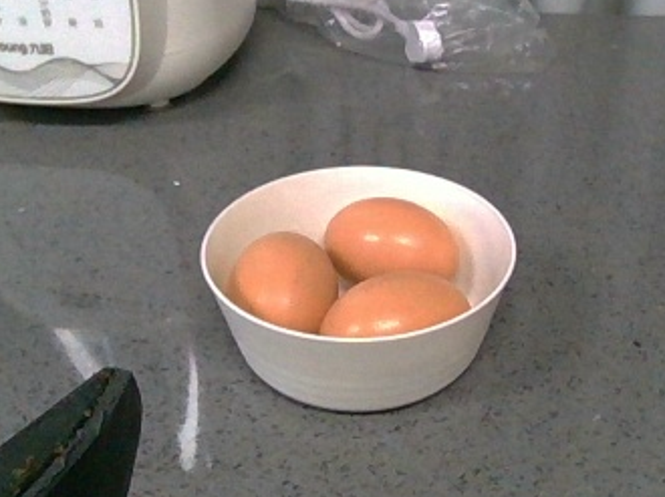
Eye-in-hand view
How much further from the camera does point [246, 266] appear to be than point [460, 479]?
4.2 centimeters
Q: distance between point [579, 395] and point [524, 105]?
27.9 centimeters
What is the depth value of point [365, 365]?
27.1 centimeters
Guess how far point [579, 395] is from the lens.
29.8 centimeters
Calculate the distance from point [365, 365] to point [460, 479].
5.0 centimeters
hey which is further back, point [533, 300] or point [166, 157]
point [166, 157]
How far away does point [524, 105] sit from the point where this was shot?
53.0 centimeters
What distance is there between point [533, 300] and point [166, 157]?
23.9 centimeters
